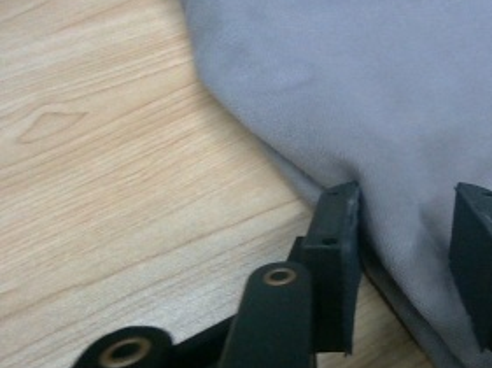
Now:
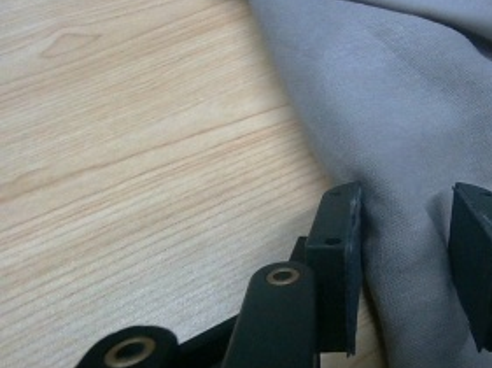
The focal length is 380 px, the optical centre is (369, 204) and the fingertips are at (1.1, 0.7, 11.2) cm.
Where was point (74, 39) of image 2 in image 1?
[56, 119]
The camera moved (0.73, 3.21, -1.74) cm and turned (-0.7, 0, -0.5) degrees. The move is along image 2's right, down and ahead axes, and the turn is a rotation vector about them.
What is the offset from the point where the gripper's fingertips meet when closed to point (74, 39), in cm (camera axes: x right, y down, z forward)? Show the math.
Match in image 1: (56, 119)
Lens distortion: small
With the camera's turn undone = (56, 119) rotated by (0.7, 0, 0.5) degrees = (56, 111)
Shift in y = 111 - 39 = 72 px
Pixels from centre = 111 - 204 = -93 px
Depth = (focal length × move down - pixels from centre × move ahead) / shift = (380 × 3.21 - (-93) × (-1.74)) / 72 = (1219.8 - 161.82) / 72 = 1057.98 / 72 = 14.7 cm
Right of the camera = (x - centre x) × depth / focal length = (74 - 369) × 14.7 / 380 = -11.4 cm
Down from the camera = (y - centre y) × depth / focal length = (39 - 204) × 14.7 / 380 = -6.4 cm
From the fingertips = (right, down, depth) - fingertips = (-11.4, -6.4, 14.7) - (1.1, 0.7, 11.2) = (-12.5, -7.1, 3.5) cm
Between the fingers? no
